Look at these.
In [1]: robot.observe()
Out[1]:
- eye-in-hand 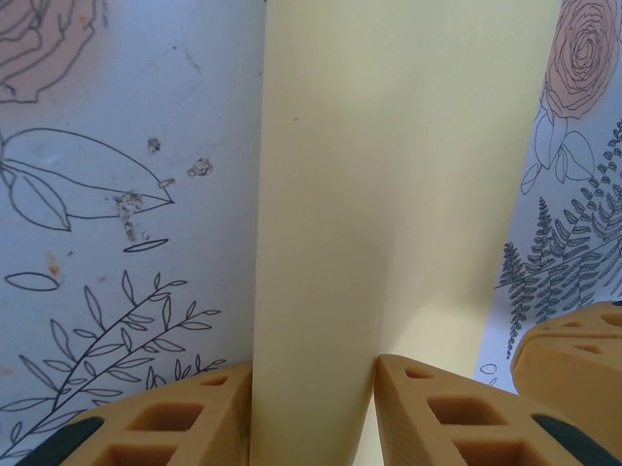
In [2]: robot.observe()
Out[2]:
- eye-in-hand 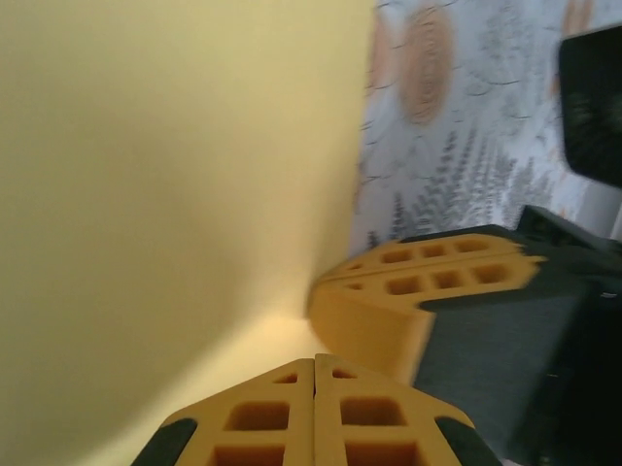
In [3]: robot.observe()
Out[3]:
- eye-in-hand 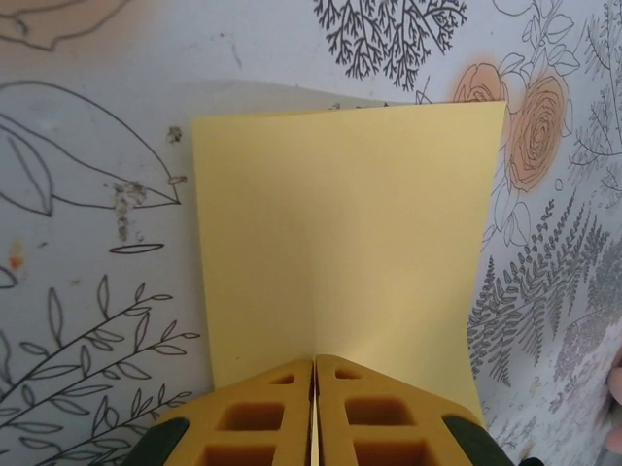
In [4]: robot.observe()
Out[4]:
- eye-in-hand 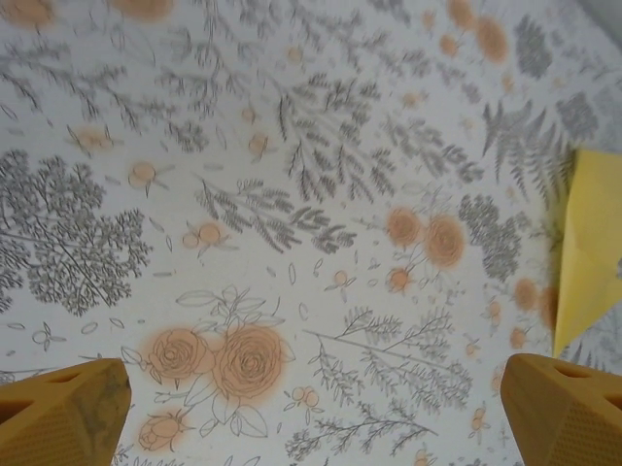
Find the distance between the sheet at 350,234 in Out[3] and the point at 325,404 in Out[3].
3.6 cm

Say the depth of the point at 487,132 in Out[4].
32.9 cm

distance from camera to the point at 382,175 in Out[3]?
8.8 cm

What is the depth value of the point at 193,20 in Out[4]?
22.1 cm

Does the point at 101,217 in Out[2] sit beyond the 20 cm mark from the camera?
no

